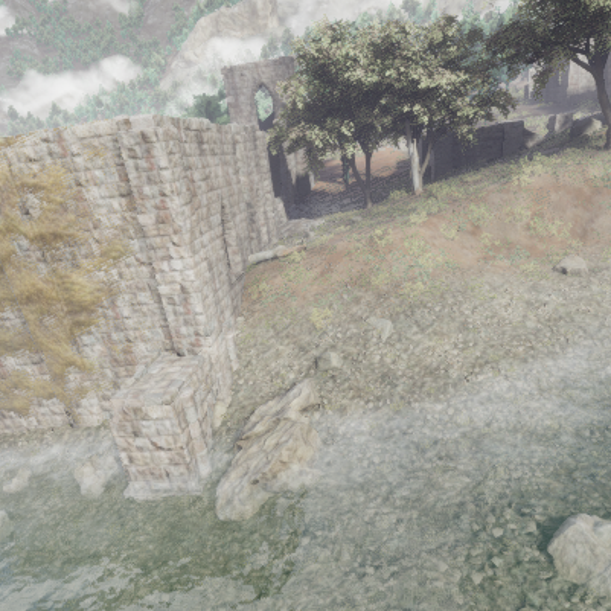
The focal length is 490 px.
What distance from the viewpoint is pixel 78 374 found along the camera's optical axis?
55.4ft

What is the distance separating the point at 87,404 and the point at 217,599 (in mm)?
9552

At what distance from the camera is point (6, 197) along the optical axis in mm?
15097

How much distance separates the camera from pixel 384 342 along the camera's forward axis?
1762 centimetres

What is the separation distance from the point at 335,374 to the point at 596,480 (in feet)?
26.9

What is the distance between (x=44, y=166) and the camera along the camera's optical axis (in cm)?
1510

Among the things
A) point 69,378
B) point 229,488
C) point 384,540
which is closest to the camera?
point 384,540

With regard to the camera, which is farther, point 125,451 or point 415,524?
point 125,451

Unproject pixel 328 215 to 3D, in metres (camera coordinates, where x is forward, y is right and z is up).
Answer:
(35.53, 1.59, 6.07)

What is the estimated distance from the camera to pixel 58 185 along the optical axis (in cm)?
1514

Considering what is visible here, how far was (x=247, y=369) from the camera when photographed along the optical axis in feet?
58.7

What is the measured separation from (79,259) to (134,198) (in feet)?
9.56

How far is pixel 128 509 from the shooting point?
534 inches

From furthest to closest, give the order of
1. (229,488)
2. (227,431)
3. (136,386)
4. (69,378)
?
(69,378) → (227,431) → (136,386) → (229,488)

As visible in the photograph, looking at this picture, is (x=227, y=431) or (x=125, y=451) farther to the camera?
(x=227, y=431)

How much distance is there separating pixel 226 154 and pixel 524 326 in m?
14.0

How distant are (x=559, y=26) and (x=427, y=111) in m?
6.95

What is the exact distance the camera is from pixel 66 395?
17.0 meters

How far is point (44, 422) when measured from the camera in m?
17.8

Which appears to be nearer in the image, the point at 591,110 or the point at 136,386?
the point at 136,386

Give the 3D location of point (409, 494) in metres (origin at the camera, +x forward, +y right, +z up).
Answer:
(11.85, 2.63, -4.82)

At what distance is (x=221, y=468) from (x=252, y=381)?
3848 mm

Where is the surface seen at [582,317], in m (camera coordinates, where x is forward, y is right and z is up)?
(17.58, 9.87, -0.53)
